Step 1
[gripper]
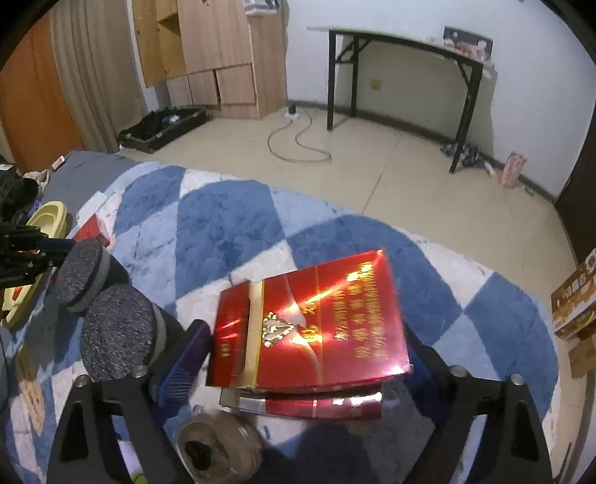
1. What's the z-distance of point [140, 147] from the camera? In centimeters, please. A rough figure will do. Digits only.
152
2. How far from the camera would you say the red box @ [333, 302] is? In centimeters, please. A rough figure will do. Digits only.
9
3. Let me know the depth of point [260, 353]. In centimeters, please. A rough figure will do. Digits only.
9
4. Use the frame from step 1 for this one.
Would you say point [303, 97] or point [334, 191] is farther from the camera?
point [303, 97]
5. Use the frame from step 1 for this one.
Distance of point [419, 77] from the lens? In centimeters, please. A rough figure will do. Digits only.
126
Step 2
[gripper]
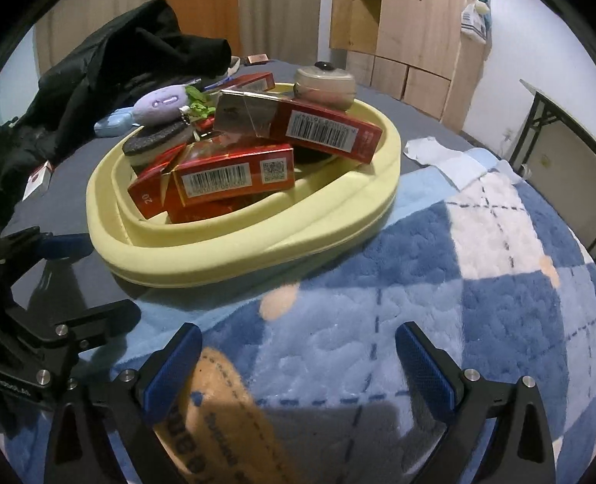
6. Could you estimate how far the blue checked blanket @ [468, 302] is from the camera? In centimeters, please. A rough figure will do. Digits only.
12
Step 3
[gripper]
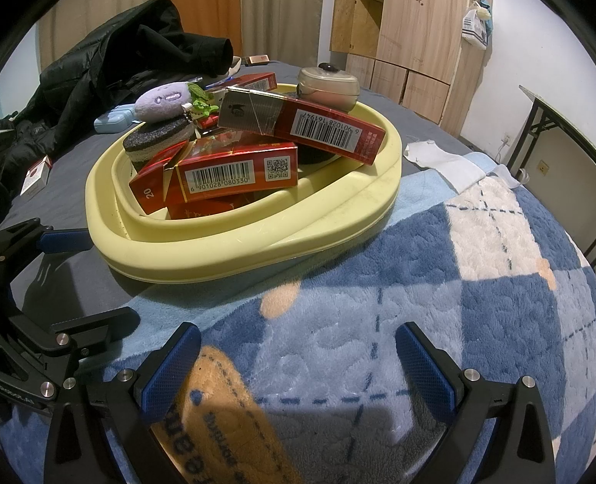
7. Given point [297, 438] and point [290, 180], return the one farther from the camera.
point [290, 180]
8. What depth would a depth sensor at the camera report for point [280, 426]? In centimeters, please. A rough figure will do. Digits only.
8
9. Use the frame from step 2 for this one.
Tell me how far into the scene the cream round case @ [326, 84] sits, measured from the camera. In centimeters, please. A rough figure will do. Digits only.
16
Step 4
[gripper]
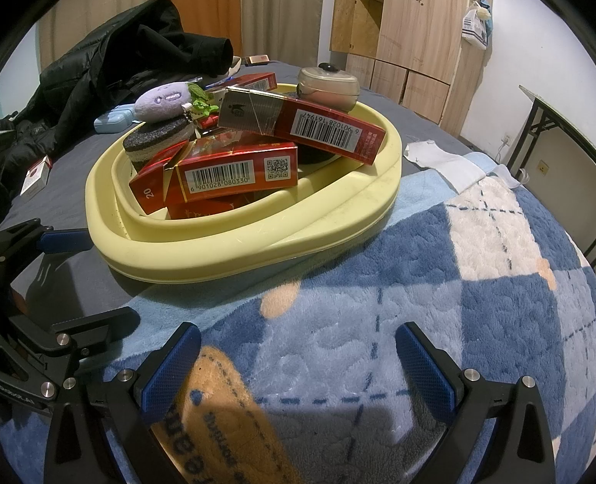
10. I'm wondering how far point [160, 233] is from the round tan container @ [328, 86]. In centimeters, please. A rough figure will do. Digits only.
16
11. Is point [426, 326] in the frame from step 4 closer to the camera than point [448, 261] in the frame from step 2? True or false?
true
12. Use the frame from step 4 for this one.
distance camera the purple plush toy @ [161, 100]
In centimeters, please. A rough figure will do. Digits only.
15
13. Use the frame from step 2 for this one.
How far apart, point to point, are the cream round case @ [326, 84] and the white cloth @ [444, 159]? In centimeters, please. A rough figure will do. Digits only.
15
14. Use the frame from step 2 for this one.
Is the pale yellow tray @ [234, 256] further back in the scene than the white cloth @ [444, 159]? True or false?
false
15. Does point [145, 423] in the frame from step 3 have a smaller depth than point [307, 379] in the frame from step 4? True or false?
true
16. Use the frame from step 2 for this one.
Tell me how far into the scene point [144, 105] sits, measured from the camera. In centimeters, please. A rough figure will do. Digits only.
15
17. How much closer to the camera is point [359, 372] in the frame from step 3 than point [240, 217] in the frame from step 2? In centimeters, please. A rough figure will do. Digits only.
3
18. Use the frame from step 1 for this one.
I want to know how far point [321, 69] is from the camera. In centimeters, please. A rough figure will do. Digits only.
156
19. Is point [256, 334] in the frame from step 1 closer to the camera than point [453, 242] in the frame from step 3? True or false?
true
